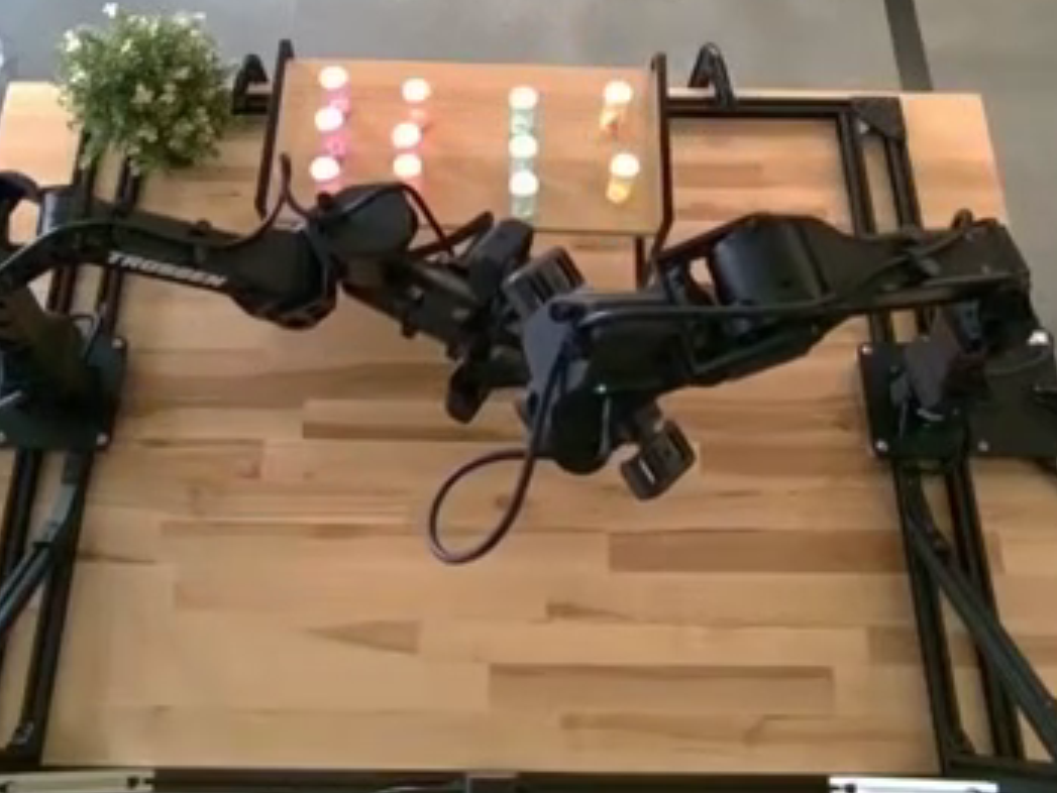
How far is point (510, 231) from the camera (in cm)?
72.0
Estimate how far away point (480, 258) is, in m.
0.699
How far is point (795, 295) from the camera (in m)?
0.511
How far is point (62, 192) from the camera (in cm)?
69.2
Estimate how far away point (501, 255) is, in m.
0.699
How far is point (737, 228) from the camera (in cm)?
54.3
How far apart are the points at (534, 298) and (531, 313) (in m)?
0.011
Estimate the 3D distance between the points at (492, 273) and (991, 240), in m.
0.328
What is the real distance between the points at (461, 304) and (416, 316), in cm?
4.0
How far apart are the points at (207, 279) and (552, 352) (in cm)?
32.5
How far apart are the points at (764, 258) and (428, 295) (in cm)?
30.8
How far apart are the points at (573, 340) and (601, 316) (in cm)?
2.8
